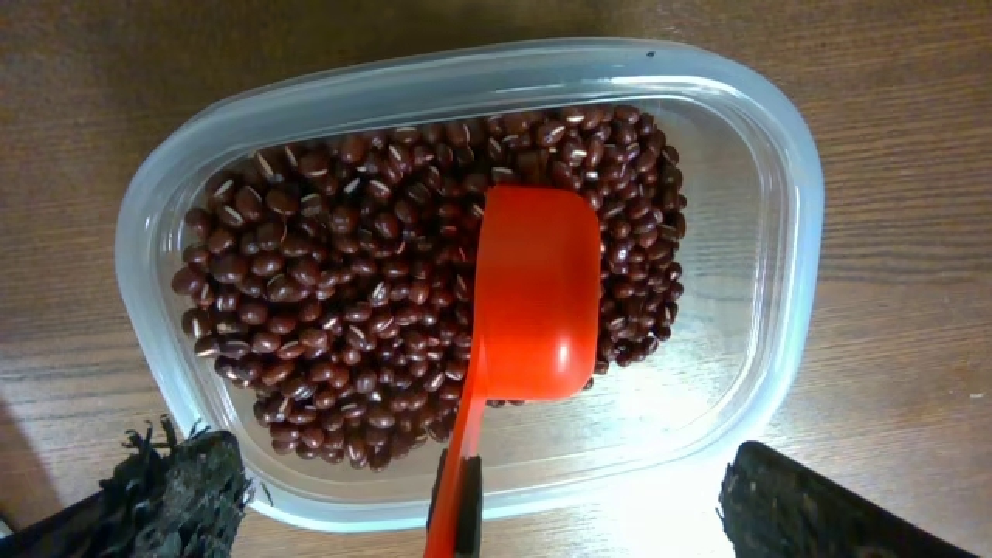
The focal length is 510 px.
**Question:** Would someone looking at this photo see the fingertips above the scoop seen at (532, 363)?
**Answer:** no

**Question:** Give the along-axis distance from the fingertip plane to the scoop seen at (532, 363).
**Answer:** 3.0 centimetres

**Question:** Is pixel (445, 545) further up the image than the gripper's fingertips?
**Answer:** no

